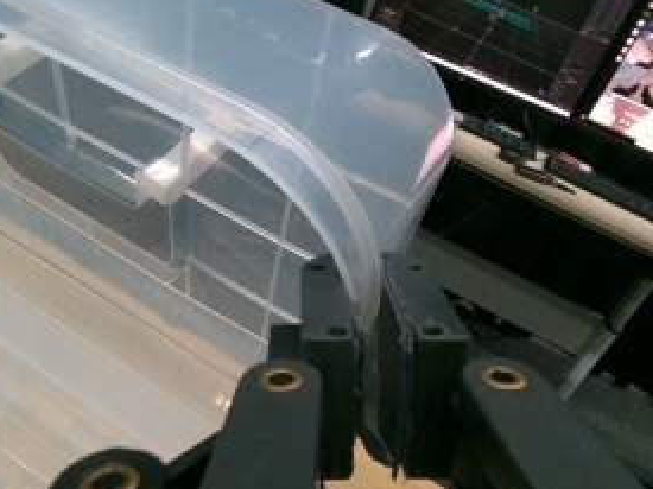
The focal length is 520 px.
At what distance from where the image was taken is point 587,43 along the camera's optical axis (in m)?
1.345

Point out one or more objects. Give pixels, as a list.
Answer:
- clear lid [174, 81]

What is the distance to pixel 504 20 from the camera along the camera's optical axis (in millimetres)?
1409

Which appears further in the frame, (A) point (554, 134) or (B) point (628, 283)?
(B) point (628, 283)

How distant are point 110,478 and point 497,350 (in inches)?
77.81

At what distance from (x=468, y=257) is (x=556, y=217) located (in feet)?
2.127

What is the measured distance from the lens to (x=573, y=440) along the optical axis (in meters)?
0.060

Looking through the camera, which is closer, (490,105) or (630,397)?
(490,105)

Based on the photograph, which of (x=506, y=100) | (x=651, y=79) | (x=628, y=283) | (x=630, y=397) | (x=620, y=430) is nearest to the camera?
(x=651, y=79)

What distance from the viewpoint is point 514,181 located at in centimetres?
103.5

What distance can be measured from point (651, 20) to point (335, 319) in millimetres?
1516

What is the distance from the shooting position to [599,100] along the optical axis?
135.6cm

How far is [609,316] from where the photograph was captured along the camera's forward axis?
4.830 ft

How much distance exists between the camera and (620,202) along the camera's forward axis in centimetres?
120.5

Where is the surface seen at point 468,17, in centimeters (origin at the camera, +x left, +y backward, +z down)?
(-39.3, -144.3, -62.6)

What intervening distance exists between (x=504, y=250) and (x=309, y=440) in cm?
193.5

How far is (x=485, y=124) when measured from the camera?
1404mm

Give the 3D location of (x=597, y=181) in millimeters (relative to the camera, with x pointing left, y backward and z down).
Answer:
(-673, -1291, -156)
